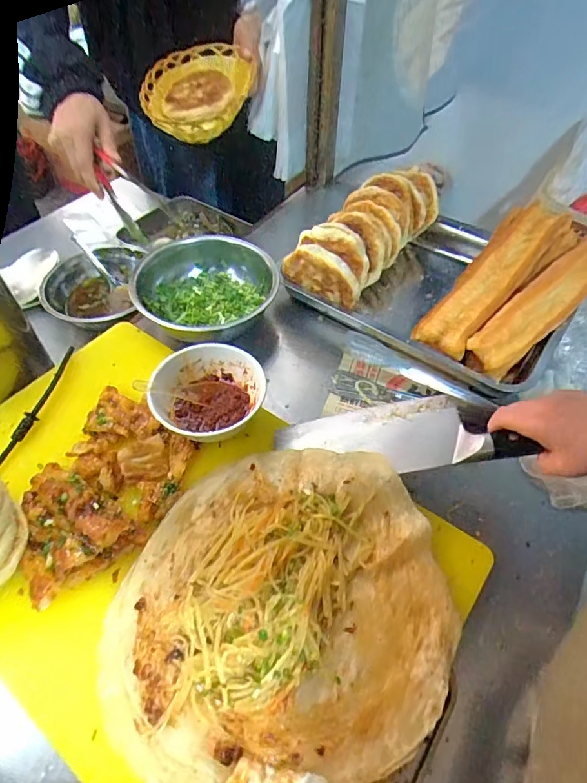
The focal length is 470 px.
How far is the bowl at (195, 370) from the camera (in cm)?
53.7
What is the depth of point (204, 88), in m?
0.713
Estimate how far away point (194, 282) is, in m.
0.619
